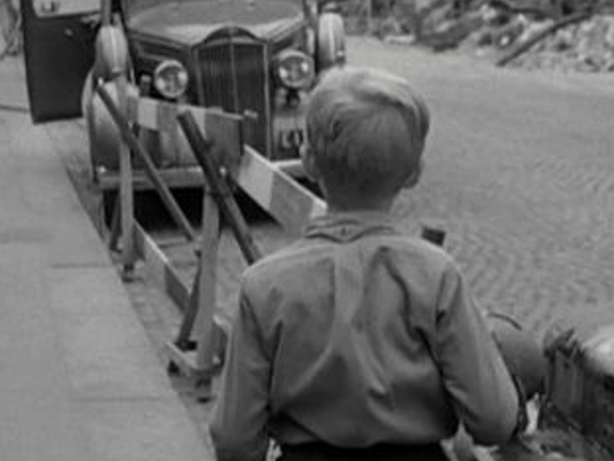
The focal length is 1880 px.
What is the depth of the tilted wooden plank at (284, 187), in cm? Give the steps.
Edges: (244, 149), (323, 214)
Real size ≈ 33.5 cm
Size in the image = sqrt((323 - 244)^2 + (214 - 149)^2) = 102 px
Depth = focal length * real size / size in the image = 1880 * 33.5 / 102 = 617.5 cm
